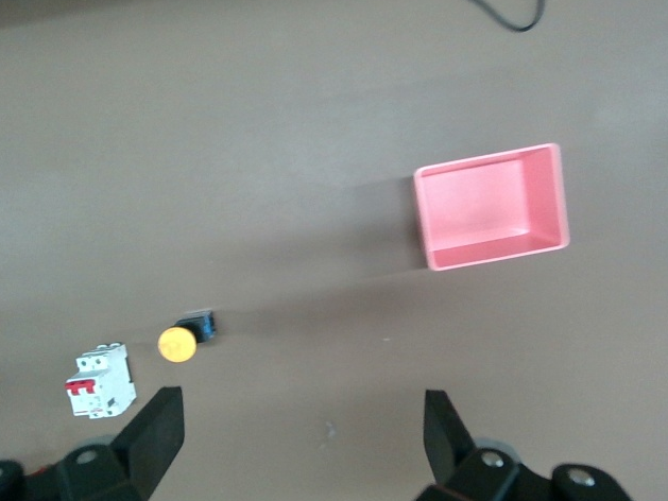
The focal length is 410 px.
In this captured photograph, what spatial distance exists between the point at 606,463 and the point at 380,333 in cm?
34.6

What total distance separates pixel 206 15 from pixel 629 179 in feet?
1.74

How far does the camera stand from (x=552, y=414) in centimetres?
52.2

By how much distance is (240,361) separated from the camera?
0.52 meters

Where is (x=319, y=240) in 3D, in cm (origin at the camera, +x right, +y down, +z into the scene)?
(-1.8, -1.2, 49.7)

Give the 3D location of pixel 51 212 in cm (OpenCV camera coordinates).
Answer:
(-34.4, -4.6, 49.7)

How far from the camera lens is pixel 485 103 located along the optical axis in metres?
0.47

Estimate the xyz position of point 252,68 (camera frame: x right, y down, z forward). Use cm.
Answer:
(-9.4, -21.0, 47.2)

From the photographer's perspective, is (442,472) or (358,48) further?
(358,48)

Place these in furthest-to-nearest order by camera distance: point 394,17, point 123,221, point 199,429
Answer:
point 199,429 → point 123,221 → point 394,17

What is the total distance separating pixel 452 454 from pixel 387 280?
1.284 feet

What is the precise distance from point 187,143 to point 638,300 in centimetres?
58.1

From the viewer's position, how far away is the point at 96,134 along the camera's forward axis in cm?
48.4

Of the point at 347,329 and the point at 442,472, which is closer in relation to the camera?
the point at 442,472

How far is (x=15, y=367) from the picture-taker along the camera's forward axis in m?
0.52

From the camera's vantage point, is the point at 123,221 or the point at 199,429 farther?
the point at 199,429

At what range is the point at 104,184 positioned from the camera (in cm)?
49.2

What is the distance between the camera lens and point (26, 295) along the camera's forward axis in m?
0.51

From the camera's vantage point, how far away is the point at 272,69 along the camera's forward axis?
0.47m

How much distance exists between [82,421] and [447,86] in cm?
62.2

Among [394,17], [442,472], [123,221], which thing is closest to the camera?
[442,472]

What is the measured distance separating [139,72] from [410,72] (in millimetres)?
314

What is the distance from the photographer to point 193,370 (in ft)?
1.71
